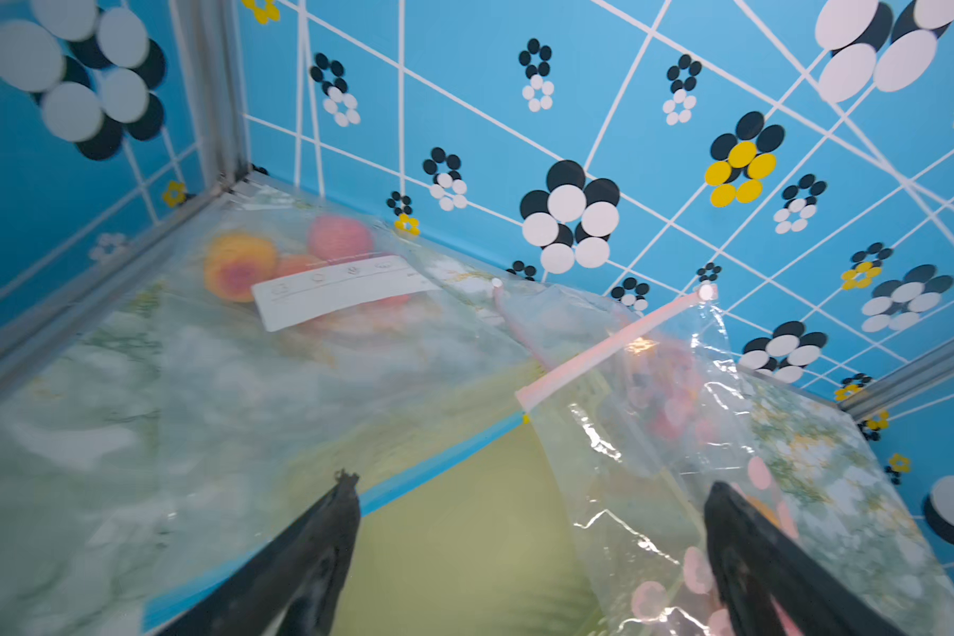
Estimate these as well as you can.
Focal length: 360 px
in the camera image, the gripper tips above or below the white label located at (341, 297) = below
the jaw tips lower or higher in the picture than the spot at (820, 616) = higher
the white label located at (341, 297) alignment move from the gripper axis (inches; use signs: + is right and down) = (-6.2, 1.9)
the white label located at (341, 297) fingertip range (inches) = 10.6
